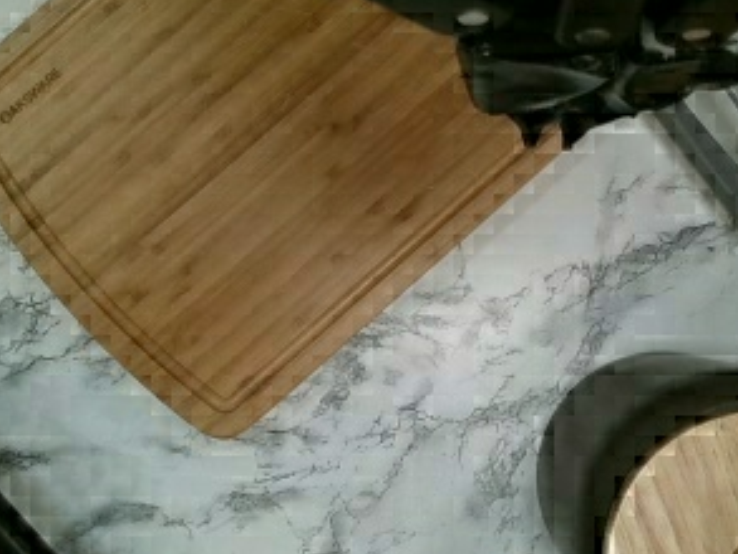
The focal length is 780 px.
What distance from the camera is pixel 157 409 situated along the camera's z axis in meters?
0.512

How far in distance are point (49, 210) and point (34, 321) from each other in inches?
2.84

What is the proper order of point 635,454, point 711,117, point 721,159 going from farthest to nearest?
point 711,117 → point 721,159 → point 635,454

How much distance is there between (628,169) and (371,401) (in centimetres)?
22.8

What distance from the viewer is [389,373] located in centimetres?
51.1

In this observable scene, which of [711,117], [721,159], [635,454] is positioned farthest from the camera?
[711,117]

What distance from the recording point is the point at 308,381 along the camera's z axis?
51.3 centimetres

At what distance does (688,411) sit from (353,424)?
0.224m

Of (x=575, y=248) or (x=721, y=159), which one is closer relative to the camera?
(x=721, y=159)

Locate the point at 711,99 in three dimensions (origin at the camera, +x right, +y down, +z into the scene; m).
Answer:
(0.226, -0.117, 0.502)

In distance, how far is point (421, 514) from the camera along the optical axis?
19.95 inches

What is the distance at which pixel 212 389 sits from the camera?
0.508 metres

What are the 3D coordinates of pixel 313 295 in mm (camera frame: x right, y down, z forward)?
(-36, 12, 503)

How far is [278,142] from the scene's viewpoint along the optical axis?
505mm

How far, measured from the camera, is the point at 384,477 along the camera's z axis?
0.509 metres

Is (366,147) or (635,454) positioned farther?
(366,147)

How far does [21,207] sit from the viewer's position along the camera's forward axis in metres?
0.517

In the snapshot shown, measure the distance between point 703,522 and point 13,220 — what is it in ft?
1.450

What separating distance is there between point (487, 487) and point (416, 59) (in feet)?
0.924

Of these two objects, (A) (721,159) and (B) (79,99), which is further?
(B) (79,99)

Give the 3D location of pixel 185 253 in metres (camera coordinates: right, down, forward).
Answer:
(-0.118, -0.015, 0.509)

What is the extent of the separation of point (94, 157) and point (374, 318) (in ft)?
0.684

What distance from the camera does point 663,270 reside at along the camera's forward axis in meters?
0.502
